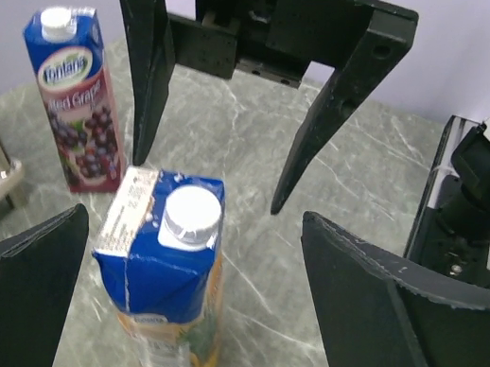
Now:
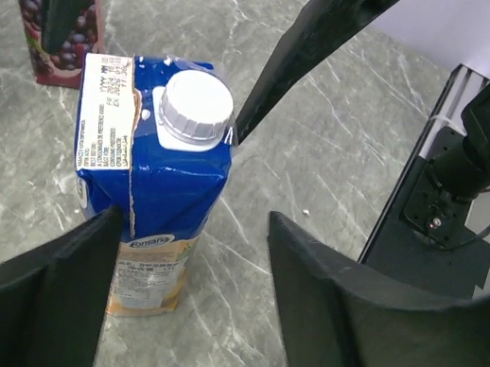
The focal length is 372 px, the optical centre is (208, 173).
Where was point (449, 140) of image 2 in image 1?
[453, 187]
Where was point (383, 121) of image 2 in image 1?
[386, 179]
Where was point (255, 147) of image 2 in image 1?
[267, 221]
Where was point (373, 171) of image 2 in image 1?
[384, 228]
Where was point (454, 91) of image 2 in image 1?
[451, 141]
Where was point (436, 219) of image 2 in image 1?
[455, 266]
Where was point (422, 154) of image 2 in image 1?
[430, 204]
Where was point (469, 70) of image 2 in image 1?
[463, 119]
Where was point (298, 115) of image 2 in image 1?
[304, 187]
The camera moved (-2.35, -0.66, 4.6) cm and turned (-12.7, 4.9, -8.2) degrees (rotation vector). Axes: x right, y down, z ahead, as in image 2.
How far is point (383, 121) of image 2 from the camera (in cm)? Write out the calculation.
Match in image 1: (386, 179)
Lens distortion: small
With the camera's turn undone = (386, 179) rotated by (12.7, -4.9, 8.2) degrees = (354, 120)
Parallax in x = 354 - 383 = -29 px
Pixels from centre = 354 - 208 = 146 px
Depth = (focal length * move right - pixels from centre * move ahead) / parallax = (372 * (-2.35) - 146 * 4.6) / (-29) = (-874.2 - 671.6) / (-29) = -1545.8 / (-29) = 53.3 cm
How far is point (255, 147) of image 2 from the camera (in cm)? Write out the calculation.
Match in image 1: (267, 221)
Lens distortion: small
With the camera's turn undone = (267, 221) rotated by (12.7, -4.9, 8.2) degrees = (233, 144)
Parallax in x = 233 - 255 = -22 px
Pixels from centre = 233 - 208 = 25 px
Depth = (focal length * move right - pixels from centre * move ahead) / parallax = (372 * (-2.35) - 25 * 4.6) / (-22) = (-874.2 - 115) / (-22) = -989.2 / (-22) = 45.0 cm
